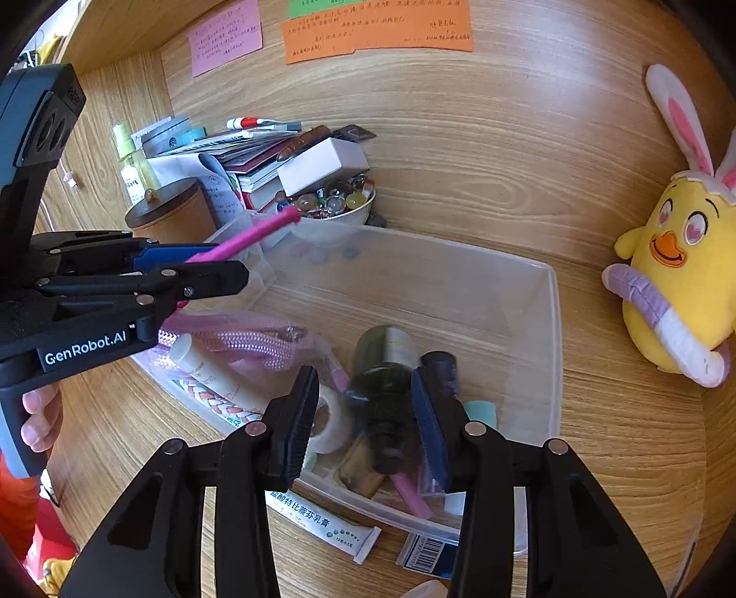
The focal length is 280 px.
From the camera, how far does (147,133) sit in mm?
251

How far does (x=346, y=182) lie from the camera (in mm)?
280

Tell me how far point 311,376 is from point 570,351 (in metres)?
0.208

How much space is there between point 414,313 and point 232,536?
20.9cm

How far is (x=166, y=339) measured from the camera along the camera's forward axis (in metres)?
0.119

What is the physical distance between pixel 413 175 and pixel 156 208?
0.876 ft

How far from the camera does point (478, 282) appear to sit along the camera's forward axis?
0.185m

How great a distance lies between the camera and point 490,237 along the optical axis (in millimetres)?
299

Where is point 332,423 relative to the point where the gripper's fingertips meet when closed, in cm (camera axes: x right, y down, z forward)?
(-1.7, 2.5, 1.2)

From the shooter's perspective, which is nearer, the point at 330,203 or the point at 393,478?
the point at 393,478

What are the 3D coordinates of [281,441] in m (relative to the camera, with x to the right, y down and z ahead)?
(-0.023, 0.038, 0.072)

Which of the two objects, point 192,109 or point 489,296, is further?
point 192,109

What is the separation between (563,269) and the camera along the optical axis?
0.256 meters

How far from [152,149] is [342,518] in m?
0.459

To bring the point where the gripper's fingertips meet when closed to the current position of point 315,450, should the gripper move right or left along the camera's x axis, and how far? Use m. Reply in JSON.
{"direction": "left", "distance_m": 0.027}

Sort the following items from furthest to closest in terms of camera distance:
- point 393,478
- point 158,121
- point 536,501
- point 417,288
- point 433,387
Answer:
point 158,121
point 417,288
point 393,478
point 433,387
point 536,501

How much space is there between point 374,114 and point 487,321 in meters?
0.239

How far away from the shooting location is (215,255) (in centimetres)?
13.2

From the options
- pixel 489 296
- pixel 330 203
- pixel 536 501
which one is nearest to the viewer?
pixel 536 501

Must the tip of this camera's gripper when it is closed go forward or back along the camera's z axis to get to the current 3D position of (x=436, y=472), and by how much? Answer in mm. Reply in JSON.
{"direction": "back", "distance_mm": 57}

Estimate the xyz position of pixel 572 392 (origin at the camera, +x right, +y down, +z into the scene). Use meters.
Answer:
(0.157, 0.064, 0.164)

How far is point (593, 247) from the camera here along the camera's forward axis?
0.242m

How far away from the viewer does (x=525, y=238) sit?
28.0 cm

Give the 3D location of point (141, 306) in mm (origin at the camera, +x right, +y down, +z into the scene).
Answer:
(-75, 0, 76)

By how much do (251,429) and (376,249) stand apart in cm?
15.7

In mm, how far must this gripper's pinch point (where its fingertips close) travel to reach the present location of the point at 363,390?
11

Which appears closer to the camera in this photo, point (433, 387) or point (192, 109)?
point (433, 387)
